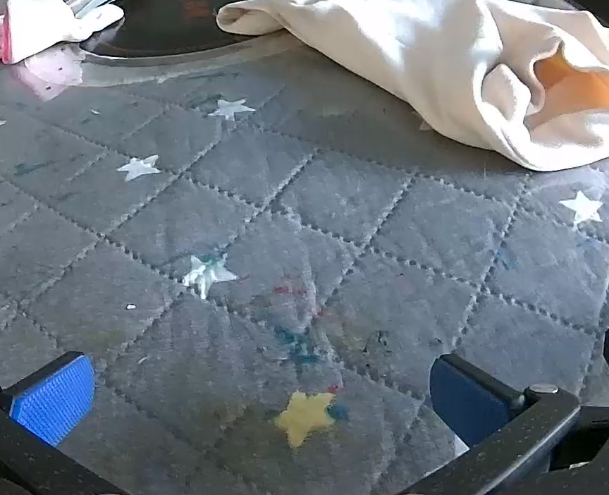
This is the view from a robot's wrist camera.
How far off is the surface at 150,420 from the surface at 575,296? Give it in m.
0.173m
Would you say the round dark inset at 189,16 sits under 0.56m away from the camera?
yes
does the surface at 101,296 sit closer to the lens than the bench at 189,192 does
yes
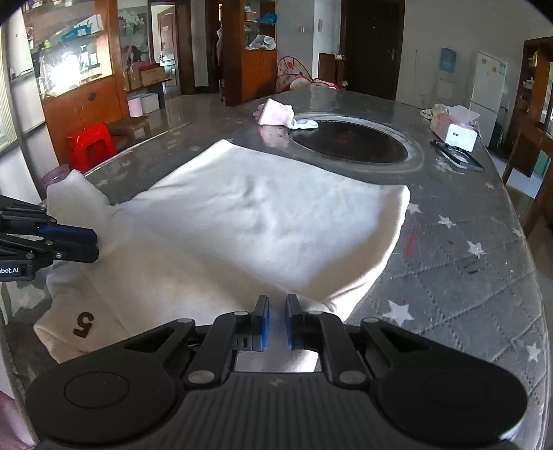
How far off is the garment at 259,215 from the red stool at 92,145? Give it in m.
1.762m
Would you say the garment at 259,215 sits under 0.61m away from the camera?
yes
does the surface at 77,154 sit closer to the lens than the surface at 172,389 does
no
